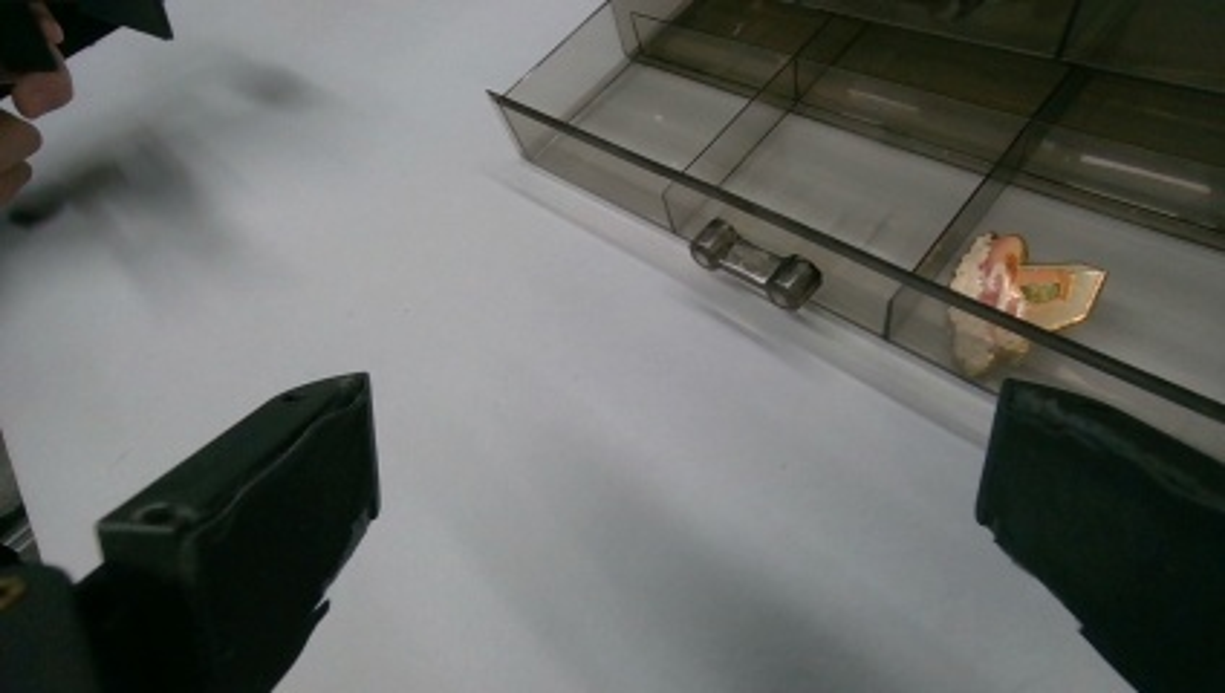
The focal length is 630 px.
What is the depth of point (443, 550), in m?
0.162
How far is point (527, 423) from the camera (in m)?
0.176
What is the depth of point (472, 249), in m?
0.221
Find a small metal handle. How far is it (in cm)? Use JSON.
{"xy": [752, 261], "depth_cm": 16.3}
